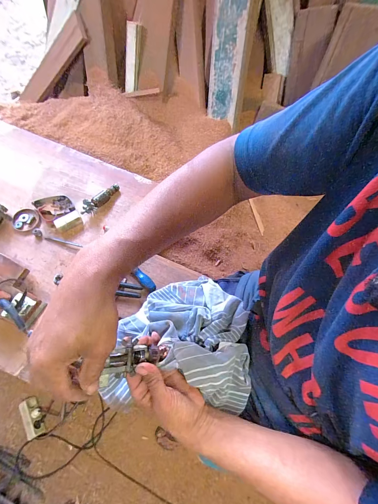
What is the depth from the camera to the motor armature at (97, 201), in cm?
71.6
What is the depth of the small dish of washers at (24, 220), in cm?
69.5
